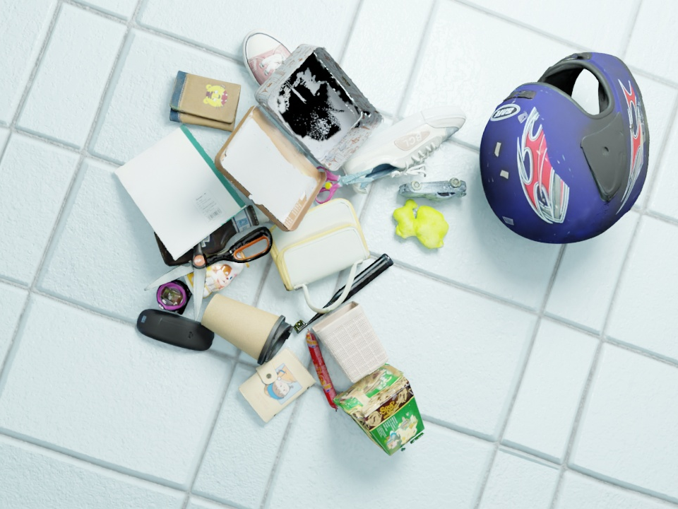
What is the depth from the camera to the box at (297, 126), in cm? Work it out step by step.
Opposite edges: (343, 71), (244, 195)
Physical size parallel to the image plane: about 25.8 cm
Size in the image = sqrt((343 - 244)^2 + (195 - 71)^2) = 159 px
Focal length: about 650 px
Distance = focal length * physical size / size in the image = 650 * 25.8 / 159 = 105.5 cm
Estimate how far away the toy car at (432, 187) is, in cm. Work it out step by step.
Opposite edges: (399, 192), (466, 187)
Physical size parallel to the image plane: about 12.1 cm
Size in the image = sqrt((466 - 399)^2 + (192 - 187)^2) = 67 px
Distance = focal length * physical size / size in the image = 650 * 12.1 / 67 = 117.4 cm
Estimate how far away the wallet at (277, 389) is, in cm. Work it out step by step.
Opposite edges: (249, 405), (301, 362)
Physical size parallel to the image plane: about 11.8 cm
Size in the image = sqrt((301 - 249)^2 + (405 - 362)^2) = 67 px
Distance = focal length * physical size / size in the image = 650 * 11.8 / 67 = 114.5 cm
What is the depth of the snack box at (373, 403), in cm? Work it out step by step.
Opposite edges: (362, 377), (409, 443)
Physical size parallel to the image plane: about 13.8 cm
Size in the image = sqrt((409 - 362)^2 + (443 - 377)^2) = 81 px
Distance = focal length * physical size / size in the image = 650 * 13.8 / 81 = 110.7 cm
